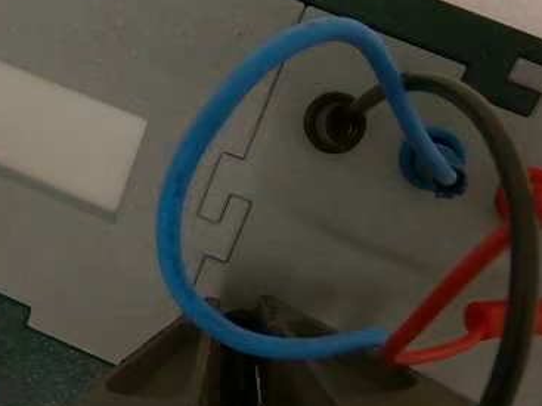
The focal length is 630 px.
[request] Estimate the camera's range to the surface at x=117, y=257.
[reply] The distance from the camera to the surface at x=117, y=257 comes out to 15.1 cm.
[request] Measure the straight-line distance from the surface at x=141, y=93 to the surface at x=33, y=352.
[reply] In the real scene, the surface at x=141, y=93 and the surface at x=33, y=352 are separated by 7.3 cm, point to point.
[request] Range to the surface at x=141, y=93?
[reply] Looking through the camera, the surface at x=141, y=93 is about 14.4 cm away.
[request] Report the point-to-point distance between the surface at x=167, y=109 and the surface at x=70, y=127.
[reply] From the surface at x=167, y=109 to the surface at x=70, y=127 it is 2.4 cm.
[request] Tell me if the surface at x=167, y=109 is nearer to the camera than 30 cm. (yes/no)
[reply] yes
